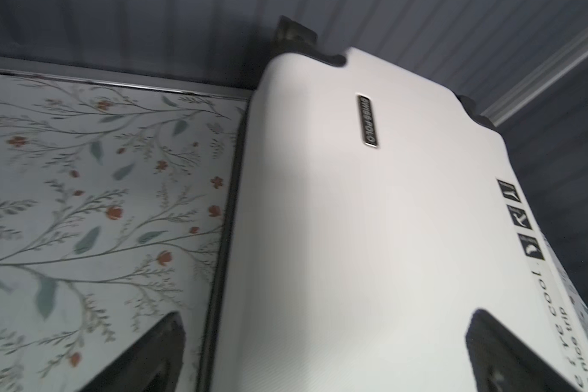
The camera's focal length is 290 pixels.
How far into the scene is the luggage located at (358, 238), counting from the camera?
The depth is 7.6 inches.
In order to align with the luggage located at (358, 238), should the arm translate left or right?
Right!
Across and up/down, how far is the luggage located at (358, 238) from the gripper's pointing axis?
Shift 0.9 inches right and 1.6 inches down.
